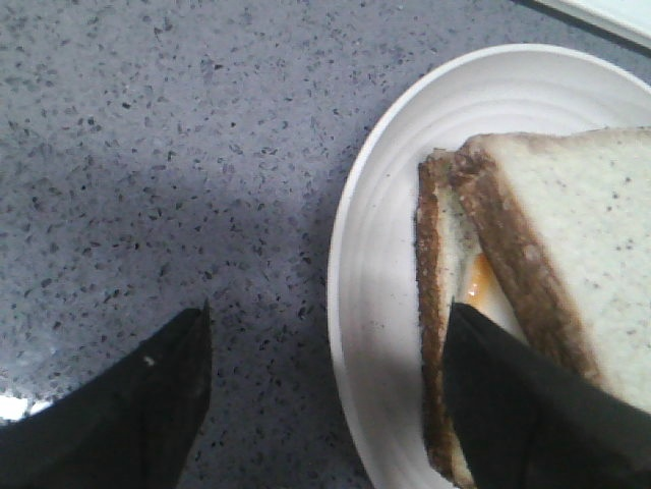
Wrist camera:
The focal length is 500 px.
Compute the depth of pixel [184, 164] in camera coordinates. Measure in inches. 6.4 inches
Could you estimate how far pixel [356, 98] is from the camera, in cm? 19.0 centimetres
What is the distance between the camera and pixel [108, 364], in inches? 5.6 inches
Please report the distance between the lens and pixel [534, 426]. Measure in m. 0.077 metres
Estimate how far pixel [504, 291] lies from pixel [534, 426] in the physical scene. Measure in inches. 3.2 inches
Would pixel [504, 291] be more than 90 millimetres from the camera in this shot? Yes
